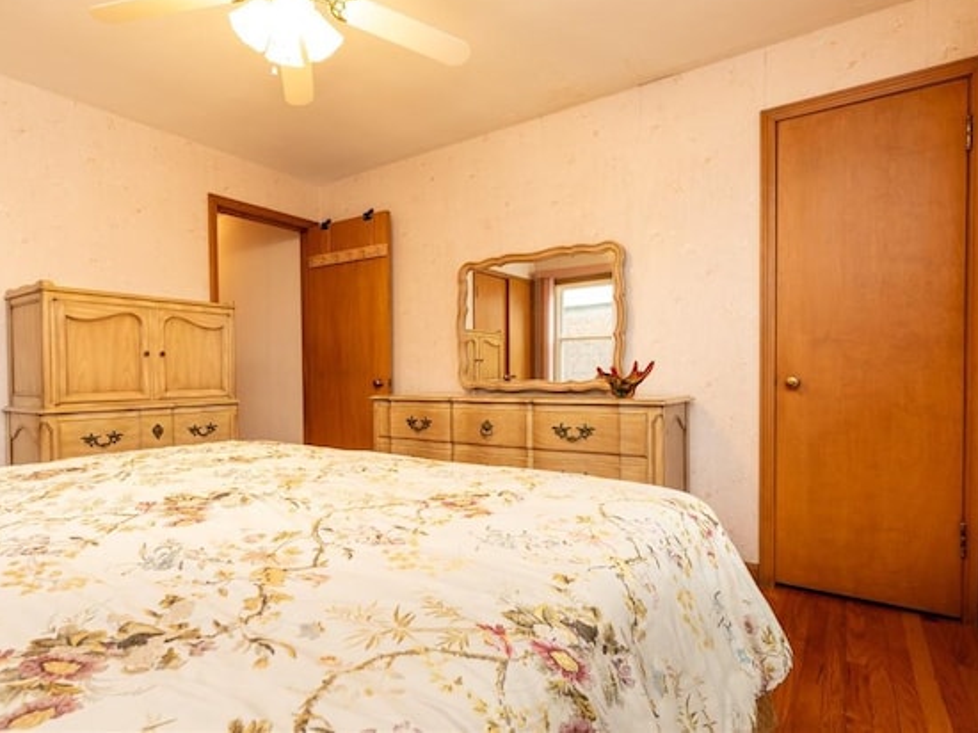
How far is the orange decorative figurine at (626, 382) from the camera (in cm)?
268.9
